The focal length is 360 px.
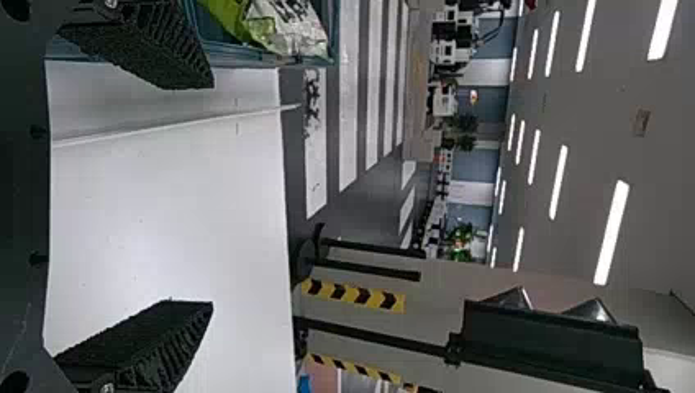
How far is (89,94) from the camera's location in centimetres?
34.1

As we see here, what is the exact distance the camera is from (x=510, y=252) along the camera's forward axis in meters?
9.479

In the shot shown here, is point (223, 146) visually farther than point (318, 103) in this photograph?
No

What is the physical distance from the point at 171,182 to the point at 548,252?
6773 millimetres

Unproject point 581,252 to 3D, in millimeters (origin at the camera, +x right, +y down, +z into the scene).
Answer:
(3012, 752, 4553)

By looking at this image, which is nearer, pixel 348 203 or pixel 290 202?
pixel 290 202

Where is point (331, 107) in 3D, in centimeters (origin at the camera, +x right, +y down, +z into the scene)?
(-13.3, -74.1, 300.1)

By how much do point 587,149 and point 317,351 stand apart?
14.374ft

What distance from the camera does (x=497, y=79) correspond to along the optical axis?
44.237ft

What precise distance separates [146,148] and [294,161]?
2050 mm

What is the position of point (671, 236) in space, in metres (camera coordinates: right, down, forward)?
(2.513, 0.325, 2.737)

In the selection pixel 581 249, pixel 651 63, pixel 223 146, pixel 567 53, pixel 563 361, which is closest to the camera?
pixel 223 146

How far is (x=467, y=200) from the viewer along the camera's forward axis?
14.751 metres

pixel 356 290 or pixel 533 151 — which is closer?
pixel 356 290

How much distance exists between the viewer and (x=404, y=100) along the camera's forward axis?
632.8 cm

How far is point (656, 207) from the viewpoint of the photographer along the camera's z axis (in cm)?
298.0

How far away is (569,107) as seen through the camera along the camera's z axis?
5.733 m

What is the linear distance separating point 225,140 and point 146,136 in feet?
0.454

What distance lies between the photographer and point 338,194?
3.401m

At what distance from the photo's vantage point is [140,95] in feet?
1.297

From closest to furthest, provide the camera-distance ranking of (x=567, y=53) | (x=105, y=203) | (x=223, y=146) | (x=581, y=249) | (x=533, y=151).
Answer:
1. (x=105, y=203)
2. (x=223, y=146)
3. (x=581, y=249)
4. (x=567, y=53)
5. (x=533, y=151)

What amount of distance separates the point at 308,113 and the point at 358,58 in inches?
50.52

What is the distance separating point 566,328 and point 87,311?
1.786 m
